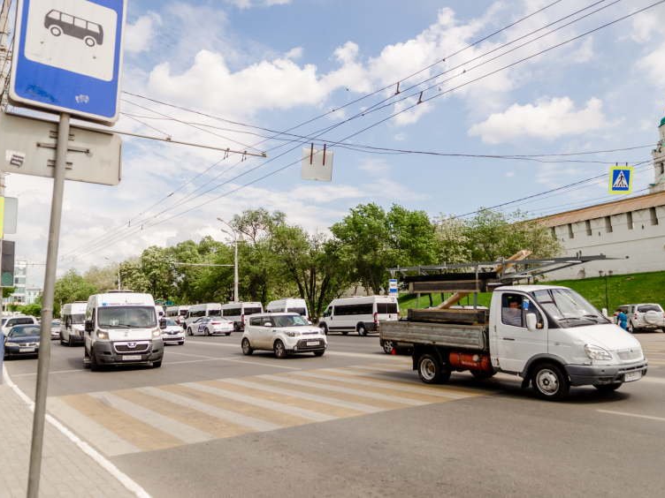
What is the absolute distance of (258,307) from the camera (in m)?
44.3

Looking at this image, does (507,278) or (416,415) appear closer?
(416,415)

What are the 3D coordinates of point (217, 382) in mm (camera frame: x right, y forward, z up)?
(-2733, 11976, -3198)

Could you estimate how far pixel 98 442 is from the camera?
661cm

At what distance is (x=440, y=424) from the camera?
7.22m

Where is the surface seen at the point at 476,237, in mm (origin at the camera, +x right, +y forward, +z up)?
(13501, 47653, 1029)

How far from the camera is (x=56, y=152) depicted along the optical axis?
3138mm

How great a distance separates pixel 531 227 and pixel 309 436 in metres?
45.2

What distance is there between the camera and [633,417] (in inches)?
291

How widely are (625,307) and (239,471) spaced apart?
34378 millimetres

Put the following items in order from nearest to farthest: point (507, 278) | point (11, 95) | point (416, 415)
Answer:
point (11, 95) < point (416, 415) < point (507, 278)

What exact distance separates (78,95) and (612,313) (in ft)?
149

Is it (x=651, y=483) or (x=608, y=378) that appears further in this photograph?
(x=608, y=378)

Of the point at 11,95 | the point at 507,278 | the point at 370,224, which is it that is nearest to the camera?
the point at 11,95

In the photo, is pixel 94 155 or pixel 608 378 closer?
pixel 94 155

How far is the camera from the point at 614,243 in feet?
184

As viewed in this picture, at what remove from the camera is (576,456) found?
5.59 meters

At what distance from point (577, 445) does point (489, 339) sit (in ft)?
12.8

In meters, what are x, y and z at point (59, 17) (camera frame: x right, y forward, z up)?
(-1.72, 3.14, 1.46)

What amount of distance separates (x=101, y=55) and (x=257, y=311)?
42071 millimetres

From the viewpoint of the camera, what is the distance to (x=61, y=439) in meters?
6.54

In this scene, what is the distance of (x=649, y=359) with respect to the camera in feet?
50.2

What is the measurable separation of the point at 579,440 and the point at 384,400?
3.62 m
